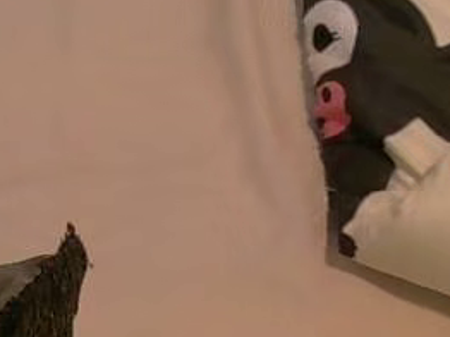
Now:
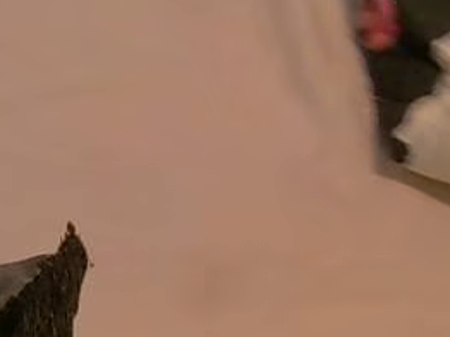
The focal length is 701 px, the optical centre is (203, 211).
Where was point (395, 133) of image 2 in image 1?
[346, 228]
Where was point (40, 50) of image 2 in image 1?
[3, 134]
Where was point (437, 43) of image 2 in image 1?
[391, 139]
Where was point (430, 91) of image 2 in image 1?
[383, 187]
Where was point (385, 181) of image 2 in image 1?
[339, 273]
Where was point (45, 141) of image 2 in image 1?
[1, 226]
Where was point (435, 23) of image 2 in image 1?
[389, 118]
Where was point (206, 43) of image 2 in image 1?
[167, 130]
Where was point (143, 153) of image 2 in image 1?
[97, 240]
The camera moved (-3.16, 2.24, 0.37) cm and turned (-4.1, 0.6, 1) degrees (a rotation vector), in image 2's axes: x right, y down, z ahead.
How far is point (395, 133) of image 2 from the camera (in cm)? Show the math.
Same point in image 1: (346, 228)
Lens distortion: small
With the camera's turn undone = (346, 228) rotated by (4.1, -0.6, -1) degrees = (338, 175)
Parallax in x = 338 − 395 = -57 px
Pixels from centre = 338 − 203 = 135 px
Depth = (focal length × move right − pixels from centre × move ahead) / parallax = (701 × (-3.16) − 135 × 0.37) / (-57) = (-2215.16 − 49.95) / (-57) = -2265.11 / (-57) = 39.7 cm
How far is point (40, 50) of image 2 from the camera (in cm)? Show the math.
Same point in image 1: (3, 134)
Lens distortion: small
With the camera's turn undone = (3, 134) rotated by (4.1, -0.6, -1) degrees = (-9, 86)
Parallax in x = -9 − 40 = -49 px
Pixels from centre = -9 − 203 = -212 px
Depth = (focal length × move right − pixels from centre × move ahead) / parallax = (701 × (-3.16) − (-212) × 0.37) / (-49) = (-2215.16 − (-78.44)) / (-49) = -2136.72 / (-49) = 43.6 cm
